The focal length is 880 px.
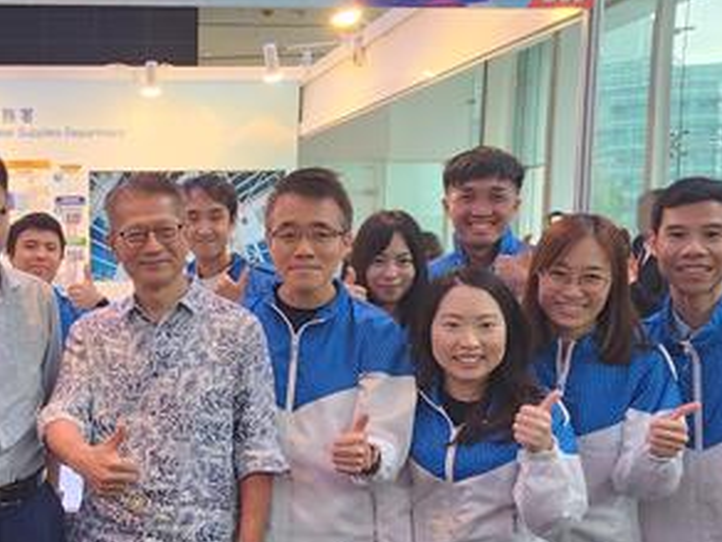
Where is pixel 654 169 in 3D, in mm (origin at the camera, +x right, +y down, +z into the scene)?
(2812, -973, 10414)

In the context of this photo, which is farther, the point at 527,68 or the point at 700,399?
the point at 527,68

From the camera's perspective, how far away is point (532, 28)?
3.31 meters

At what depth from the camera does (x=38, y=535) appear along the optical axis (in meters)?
1.81

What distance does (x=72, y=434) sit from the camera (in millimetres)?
1728

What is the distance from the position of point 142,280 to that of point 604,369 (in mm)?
1015

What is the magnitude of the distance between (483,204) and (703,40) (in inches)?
311

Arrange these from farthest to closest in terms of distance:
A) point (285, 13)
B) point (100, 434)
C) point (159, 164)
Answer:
point (285, 13) > point (159, 164) > point (100, 434)

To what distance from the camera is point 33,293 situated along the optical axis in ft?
6.38

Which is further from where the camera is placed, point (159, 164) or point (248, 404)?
point (159, 164)

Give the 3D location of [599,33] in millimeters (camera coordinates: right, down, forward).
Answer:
(638, -673, 2949)

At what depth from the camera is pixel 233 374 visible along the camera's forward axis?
1916mm

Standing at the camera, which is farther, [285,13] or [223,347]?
[285,13]

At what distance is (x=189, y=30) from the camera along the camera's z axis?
7.32 meters

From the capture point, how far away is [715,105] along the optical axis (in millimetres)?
9705

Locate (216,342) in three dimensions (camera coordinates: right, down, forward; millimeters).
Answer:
(-319, 156, 1906)

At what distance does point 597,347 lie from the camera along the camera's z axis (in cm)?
210

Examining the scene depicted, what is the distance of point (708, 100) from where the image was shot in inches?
388

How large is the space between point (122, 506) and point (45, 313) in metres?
0.49

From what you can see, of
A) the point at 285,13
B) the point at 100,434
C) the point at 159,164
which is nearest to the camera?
the point at 100,434

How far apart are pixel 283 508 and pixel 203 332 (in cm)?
46

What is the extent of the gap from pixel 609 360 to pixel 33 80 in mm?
4403

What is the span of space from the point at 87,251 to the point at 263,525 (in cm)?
411
